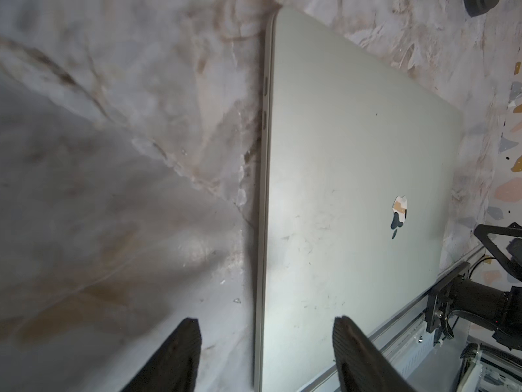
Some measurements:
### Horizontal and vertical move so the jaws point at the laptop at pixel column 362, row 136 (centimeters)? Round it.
Right 7 centimetres; up 6 centimetres.

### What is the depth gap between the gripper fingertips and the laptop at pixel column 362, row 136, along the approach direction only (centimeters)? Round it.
11 centimetres.

